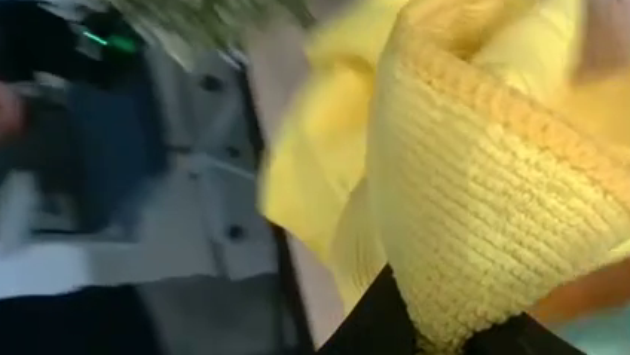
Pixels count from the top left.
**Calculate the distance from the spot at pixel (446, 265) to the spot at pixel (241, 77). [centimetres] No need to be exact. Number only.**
41

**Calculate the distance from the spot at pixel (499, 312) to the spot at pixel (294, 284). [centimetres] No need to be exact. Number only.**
34

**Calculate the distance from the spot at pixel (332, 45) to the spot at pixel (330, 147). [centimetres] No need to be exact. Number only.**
6

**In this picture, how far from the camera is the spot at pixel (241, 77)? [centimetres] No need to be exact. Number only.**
46

